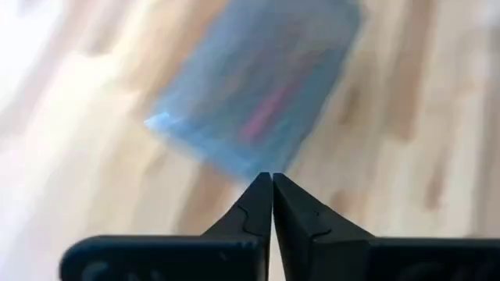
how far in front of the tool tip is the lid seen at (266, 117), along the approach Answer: Looks like 12.3 centimeters.
